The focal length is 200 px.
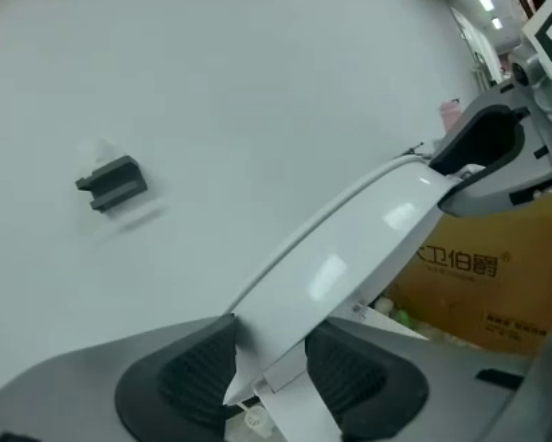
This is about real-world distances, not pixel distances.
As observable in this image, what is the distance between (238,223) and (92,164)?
475mm

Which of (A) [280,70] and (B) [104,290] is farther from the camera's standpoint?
(A) [280,70]

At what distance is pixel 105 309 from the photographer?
20.31 inches

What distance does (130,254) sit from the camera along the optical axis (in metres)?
0.546

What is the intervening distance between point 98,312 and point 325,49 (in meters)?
1.407

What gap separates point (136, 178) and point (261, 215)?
42.5 cm

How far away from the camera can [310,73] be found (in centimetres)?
74.1

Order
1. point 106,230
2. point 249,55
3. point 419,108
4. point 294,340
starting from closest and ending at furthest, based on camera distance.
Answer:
point 294,340 → point 106,230 → point 249,55 → point 419,108

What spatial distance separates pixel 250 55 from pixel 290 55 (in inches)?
7.04

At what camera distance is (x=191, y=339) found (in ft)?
0.201

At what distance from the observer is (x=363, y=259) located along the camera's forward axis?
0.299 ft

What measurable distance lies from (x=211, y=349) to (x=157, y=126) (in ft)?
2.250

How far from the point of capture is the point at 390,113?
94.1cm

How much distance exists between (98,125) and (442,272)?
1.262 meters

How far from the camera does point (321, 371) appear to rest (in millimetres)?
80

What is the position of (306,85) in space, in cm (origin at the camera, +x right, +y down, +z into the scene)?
(13.0, -55.8, 73.7)

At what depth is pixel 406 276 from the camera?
78.8 centimetres

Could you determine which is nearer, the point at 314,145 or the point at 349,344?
the point at 349,344

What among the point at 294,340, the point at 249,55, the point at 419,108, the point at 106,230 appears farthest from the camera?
the point at 419,108

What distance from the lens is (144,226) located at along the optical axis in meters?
0.559

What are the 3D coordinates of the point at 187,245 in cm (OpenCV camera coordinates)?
(-28.5, 7.8, 61.5)

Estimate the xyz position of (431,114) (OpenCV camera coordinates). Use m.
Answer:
(1.103, -0.744, 1.133)

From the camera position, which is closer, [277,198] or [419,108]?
[277,198]
